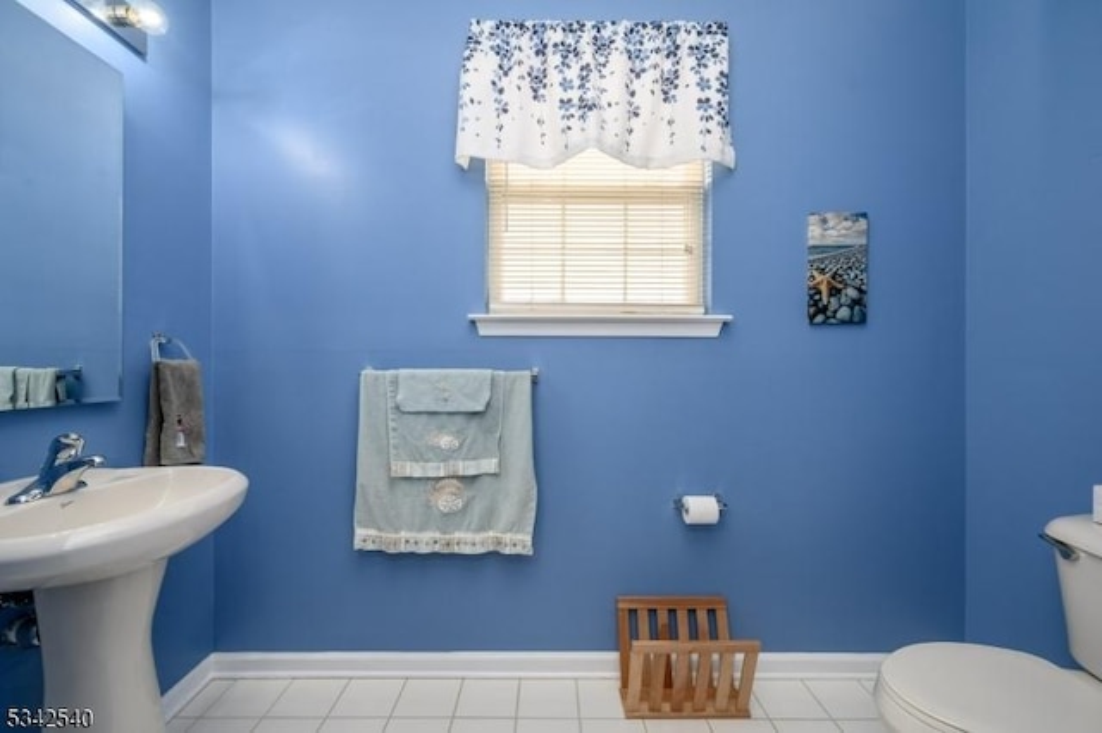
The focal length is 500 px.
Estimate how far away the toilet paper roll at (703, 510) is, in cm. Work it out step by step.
Edge pixels: (680, 510), (721, 510)
Real size ≈ 13.3 cm
Size in the image = 721 - 680 = 41 px
Depth = focal length × real size / size in the image = 500 × 13.3 / 41 = 162.2 cm
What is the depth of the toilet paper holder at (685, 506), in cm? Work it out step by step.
Edge pixels: (674, 500), (726, 503)
Real size ≈ 17.5 cm
Size in the image = √((726 - 674)² + (503 - 500)²) = 52 px
Depth = focal length × real size / size in the image = 500 × 17.5 / 52 = 168.3 cm
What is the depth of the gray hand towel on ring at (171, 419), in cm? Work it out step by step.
Edge pixels: (175, 359), (174, 466)
Real size ≈ 30.7 cm
Size in the image = √((175 - 174)² + (466 - 359)²) = 107 px
Depth = focal length × real size / size in the image = 500 × 30.7 / 107 = 143.5 cm
